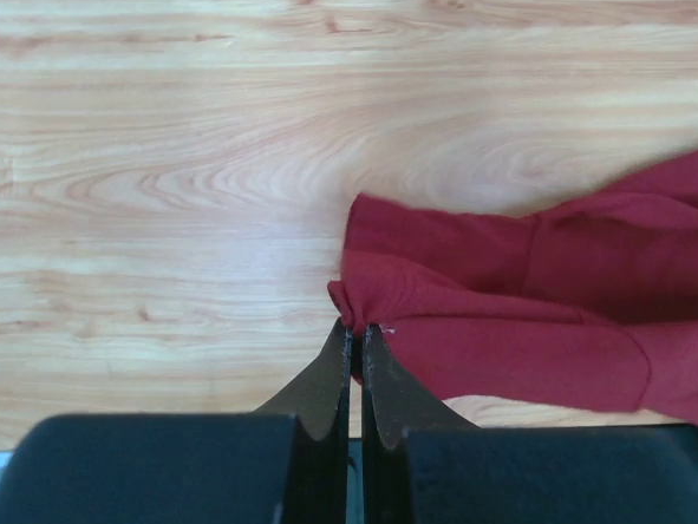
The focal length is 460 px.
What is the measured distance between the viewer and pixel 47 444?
0.03m

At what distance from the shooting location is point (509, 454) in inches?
1.23

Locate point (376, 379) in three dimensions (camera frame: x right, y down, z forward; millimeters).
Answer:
(6, 24, 95)

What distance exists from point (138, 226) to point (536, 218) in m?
0.24

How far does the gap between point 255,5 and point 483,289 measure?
212mm

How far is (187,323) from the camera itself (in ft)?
0.95

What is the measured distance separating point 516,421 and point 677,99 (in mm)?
229

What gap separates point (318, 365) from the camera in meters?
0.10

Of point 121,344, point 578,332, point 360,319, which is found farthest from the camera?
point 121,344

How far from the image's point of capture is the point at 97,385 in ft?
0.97

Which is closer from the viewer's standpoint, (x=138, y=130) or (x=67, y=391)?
(x=138, y=130)

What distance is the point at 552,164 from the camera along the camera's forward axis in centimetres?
28.2

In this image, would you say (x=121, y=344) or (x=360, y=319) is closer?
(x=360, y=319)

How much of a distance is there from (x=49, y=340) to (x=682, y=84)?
42.3cm

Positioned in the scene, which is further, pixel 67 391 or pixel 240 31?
pixel 67 391

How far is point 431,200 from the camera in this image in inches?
11.13

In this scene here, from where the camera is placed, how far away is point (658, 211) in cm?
27.2

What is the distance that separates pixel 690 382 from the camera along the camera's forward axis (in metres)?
0.27

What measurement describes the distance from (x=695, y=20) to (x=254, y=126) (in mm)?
271

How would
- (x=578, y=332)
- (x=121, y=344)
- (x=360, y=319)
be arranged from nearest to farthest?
1. (x=360, y=319)
2. (x=578, y=332)
3. (x=121, y=344)

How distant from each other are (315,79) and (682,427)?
0.34m

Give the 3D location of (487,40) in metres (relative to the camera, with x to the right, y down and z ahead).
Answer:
(0.082, -0.130, 0.270)

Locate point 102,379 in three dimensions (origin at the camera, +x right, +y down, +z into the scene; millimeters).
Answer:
(-157, 75, 294)
